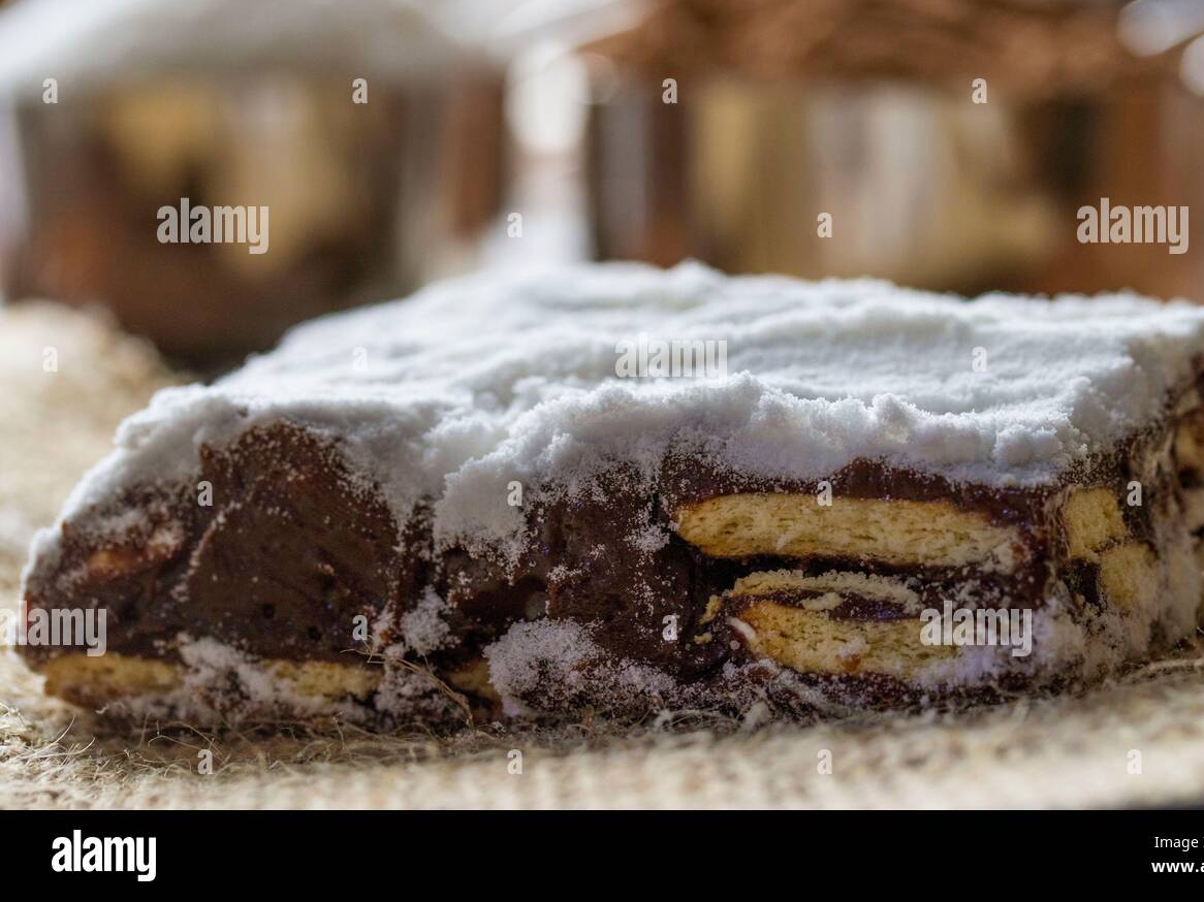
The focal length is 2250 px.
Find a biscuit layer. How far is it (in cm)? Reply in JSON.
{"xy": [850, 532], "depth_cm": 19.9}
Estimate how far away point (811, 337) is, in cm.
22.3
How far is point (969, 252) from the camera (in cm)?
37.7
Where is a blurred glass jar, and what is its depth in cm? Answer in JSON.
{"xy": [820, 183], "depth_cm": 36.9}
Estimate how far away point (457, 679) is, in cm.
20.8
